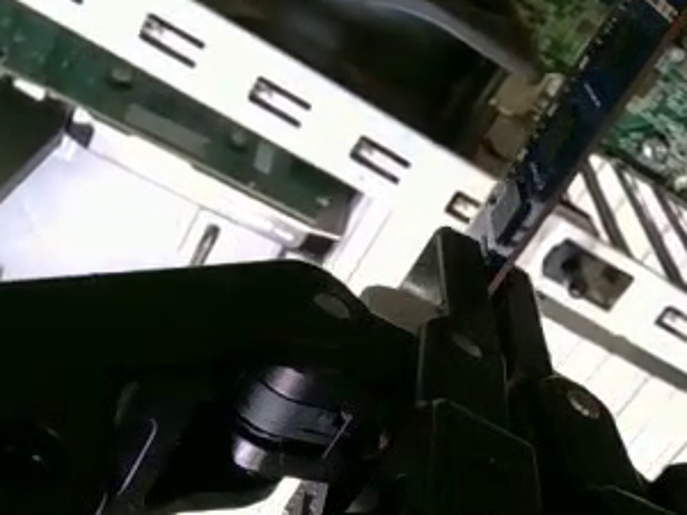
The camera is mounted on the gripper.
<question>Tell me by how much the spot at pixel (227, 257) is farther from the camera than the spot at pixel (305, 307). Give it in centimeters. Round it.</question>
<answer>approximately 27 centimetres</answer>
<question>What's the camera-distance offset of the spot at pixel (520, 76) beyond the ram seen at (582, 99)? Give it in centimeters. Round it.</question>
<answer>approximately 4 centimetres</answer>
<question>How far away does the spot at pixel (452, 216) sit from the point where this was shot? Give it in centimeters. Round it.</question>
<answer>approximately 18 centimetres</answer>
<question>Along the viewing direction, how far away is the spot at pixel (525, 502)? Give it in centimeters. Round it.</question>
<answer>approximately 9 centimetres</answer>
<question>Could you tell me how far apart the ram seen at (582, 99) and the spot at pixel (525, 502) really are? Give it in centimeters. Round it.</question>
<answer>approximately 8 centimetres</answer>
